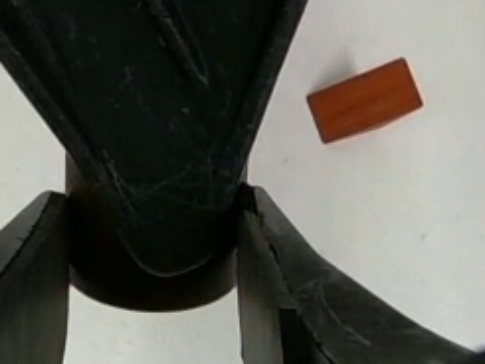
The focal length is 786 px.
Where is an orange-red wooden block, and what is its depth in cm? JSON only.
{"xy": [363, 100], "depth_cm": 42.6}
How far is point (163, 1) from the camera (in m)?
0.114
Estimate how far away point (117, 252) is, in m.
0.138
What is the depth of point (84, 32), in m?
0.118
